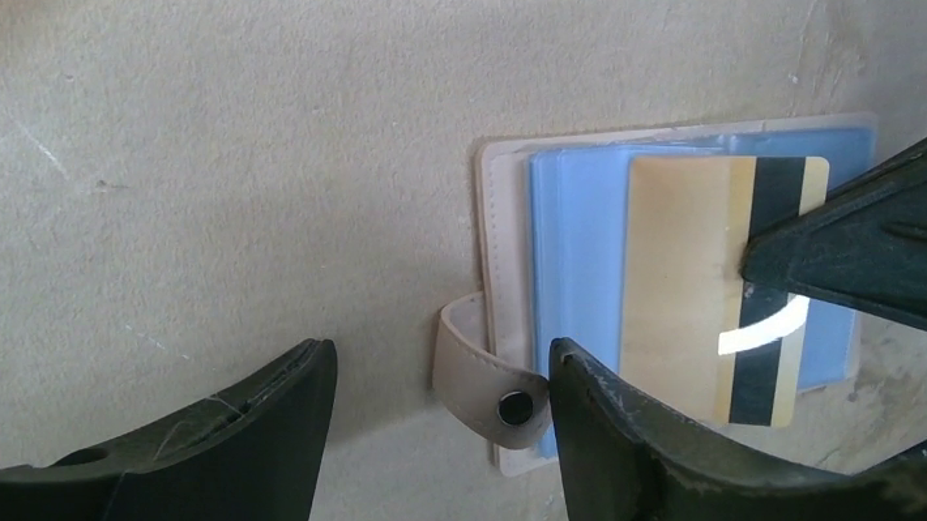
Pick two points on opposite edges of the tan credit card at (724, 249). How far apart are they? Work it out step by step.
Actual size ≈ 8.6 cm
Edge pixels: (715, 420), (730, 157)
Size in pixels = √((730 − 715)² + (420 − 157)²) = 263 px
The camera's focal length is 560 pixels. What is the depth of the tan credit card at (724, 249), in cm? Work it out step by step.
Depth = focal length × actual size / size in pixels = 560 × 8.6 / 263 = 18.3 cm
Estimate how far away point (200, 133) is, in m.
0.132
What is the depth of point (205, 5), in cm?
12.8
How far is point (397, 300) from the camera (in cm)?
15.7
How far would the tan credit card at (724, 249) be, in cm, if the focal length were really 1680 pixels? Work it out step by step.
Depth = focal length × actual size / size in pixels = 1680 × 8.6 / 263 = 54.9 cm
